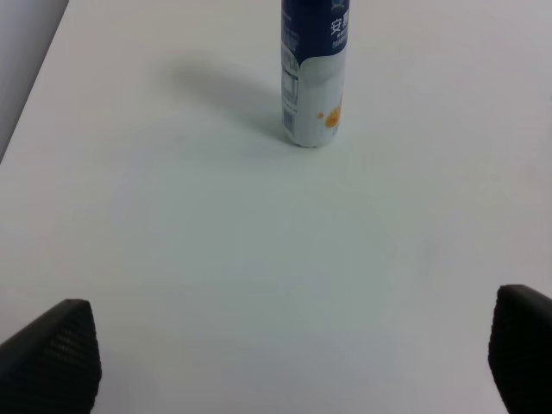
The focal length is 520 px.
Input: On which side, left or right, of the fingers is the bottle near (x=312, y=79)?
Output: right
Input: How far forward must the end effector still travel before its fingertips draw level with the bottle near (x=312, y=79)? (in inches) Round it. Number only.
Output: 10
